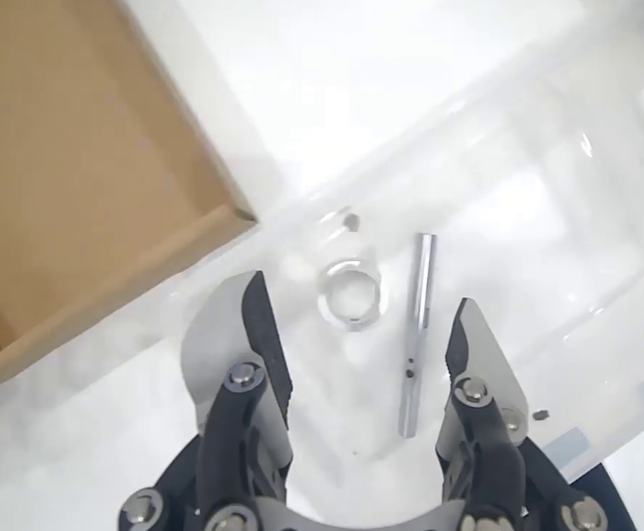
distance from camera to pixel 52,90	24cm
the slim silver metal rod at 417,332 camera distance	25cm
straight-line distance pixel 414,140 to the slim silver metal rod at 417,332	14cm
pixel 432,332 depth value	25cm
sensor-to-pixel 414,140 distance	24cm
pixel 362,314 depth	25cm
